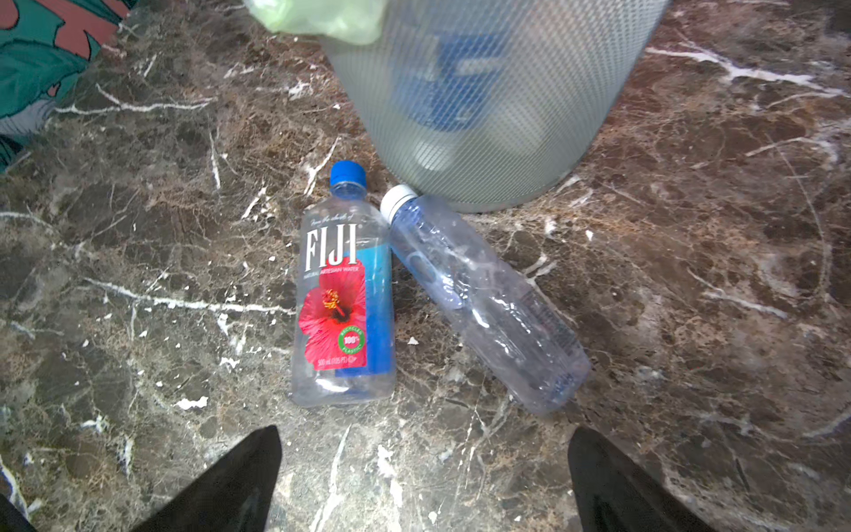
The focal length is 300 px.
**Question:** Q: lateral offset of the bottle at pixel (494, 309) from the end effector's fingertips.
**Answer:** Should be 47 mm to the right.

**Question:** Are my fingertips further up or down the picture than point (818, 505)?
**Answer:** The fingertips are further up in the picture.

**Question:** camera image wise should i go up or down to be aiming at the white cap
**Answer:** Go up.

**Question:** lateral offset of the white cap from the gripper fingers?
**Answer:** 14 mm to the left, more or less.

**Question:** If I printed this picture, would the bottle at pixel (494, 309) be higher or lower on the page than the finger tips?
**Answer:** The bottle at pixel (494, 309) is higher in the picture.

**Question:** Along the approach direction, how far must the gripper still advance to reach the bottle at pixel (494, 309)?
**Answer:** It's 94 mm.

